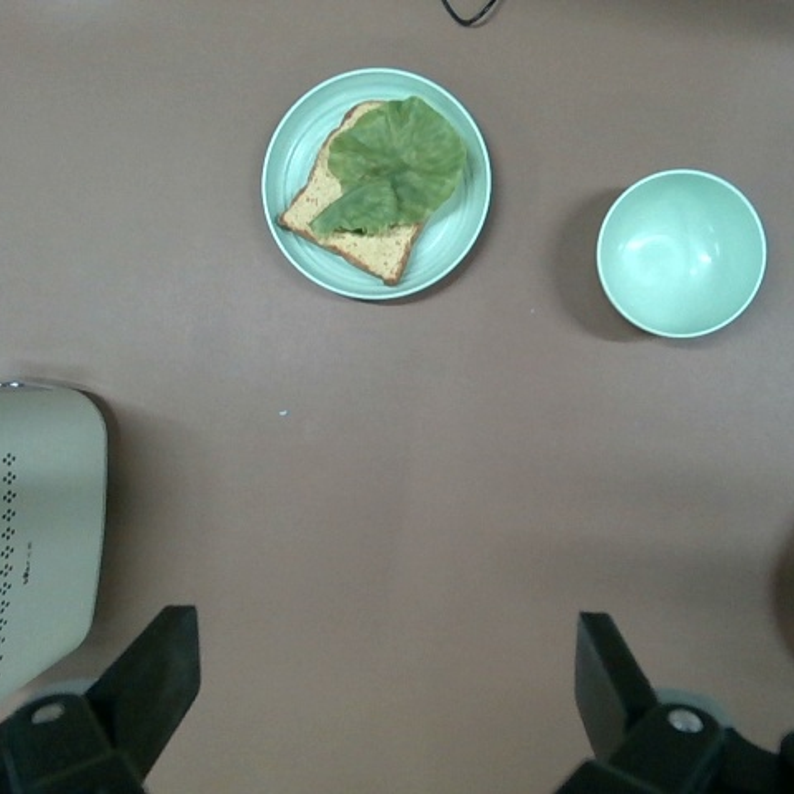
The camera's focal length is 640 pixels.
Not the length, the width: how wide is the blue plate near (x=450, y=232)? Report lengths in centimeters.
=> 20.0
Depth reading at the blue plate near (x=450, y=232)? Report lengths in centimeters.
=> 56.6
